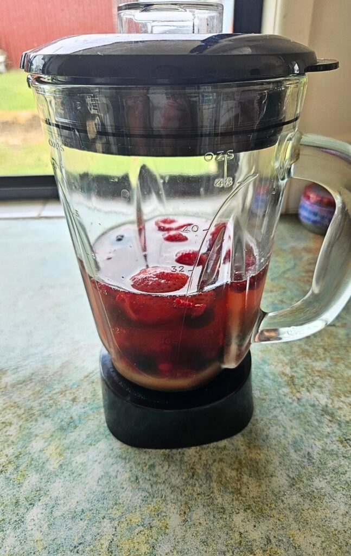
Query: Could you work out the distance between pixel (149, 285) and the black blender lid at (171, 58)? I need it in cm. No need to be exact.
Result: 16 centimeters
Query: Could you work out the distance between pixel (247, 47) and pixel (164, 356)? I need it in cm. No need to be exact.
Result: 22 centimeters
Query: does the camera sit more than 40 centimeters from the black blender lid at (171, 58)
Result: Nope
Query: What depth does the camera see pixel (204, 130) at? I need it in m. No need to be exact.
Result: 0.35 meters
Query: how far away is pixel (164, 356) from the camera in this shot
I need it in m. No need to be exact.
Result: 0.42 meters
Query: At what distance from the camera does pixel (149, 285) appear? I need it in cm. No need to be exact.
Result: 41 centimeters
